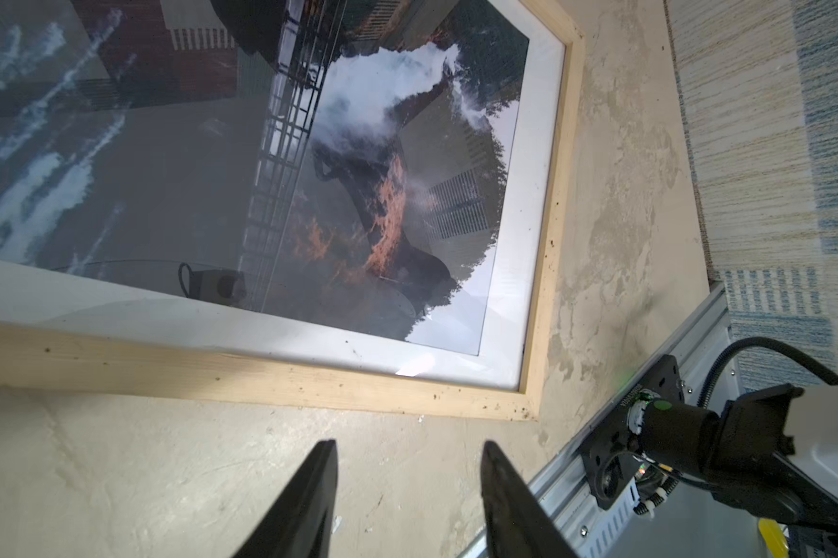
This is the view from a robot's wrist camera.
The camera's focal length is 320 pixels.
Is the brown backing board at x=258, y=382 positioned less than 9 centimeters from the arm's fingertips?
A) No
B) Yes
A)
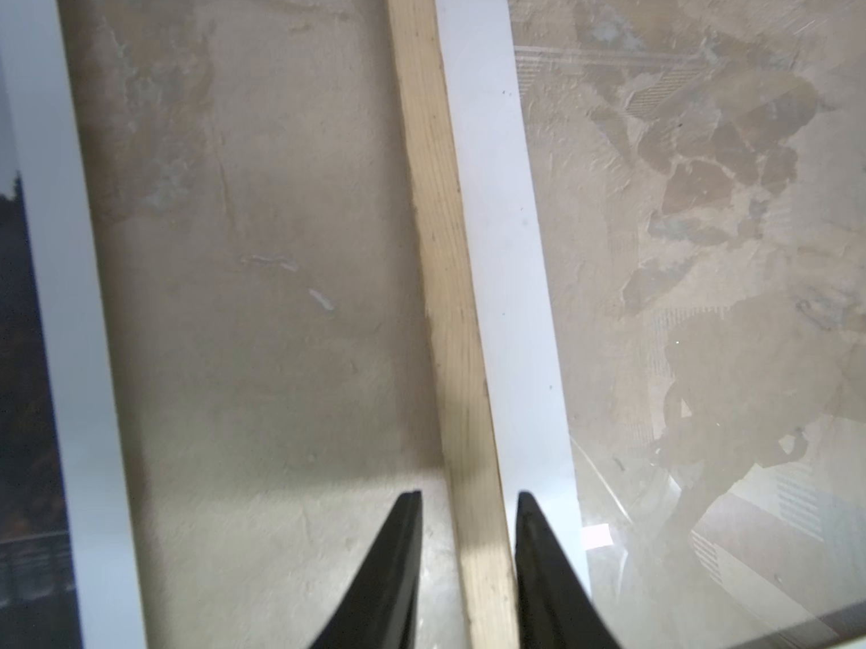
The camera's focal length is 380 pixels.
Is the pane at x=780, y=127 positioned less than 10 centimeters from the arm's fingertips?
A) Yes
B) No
B)
